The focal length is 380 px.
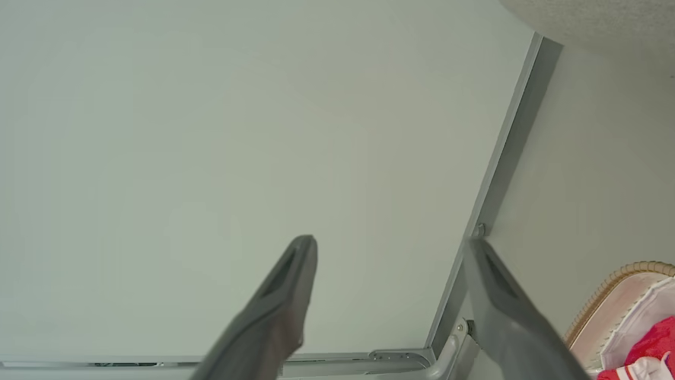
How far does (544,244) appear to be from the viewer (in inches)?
26.29

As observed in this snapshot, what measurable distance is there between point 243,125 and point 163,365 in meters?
0.625

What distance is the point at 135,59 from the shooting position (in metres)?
0.621

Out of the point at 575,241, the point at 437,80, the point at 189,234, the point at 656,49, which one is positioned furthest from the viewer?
the point at 189,234

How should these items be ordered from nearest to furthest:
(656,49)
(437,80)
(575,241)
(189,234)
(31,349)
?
1. (656,49)
2. (575,241)
3. (437,80)
4. (189,234)
5. (31,349)

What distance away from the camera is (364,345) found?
3.199ft

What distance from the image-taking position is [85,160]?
0.681 m

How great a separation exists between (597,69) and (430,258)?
501 mm

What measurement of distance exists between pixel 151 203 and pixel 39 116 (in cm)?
21.3

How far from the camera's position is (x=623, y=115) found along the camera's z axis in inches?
20.66

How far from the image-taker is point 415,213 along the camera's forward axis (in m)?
0.800

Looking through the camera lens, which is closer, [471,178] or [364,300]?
[471,178]

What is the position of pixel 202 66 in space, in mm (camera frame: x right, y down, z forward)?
(-215, -197, 636)

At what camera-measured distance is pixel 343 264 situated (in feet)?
2.772

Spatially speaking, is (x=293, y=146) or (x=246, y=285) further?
(x=246, y=285)

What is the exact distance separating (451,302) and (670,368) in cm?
65.5

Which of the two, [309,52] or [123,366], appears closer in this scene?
[309,52]

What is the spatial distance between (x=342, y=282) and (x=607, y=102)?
0.630 m

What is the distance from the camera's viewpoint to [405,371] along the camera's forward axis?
927 millimetres

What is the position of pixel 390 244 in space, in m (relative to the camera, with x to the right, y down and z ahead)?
(0.119, 0.123, 0.830)

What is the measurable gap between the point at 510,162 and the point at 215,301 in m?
0.733

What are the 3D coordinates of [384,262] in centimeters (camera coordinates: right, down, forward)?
(11.0, 16.9, 85.2)

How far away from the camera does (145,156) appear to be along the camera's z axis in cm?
68.9
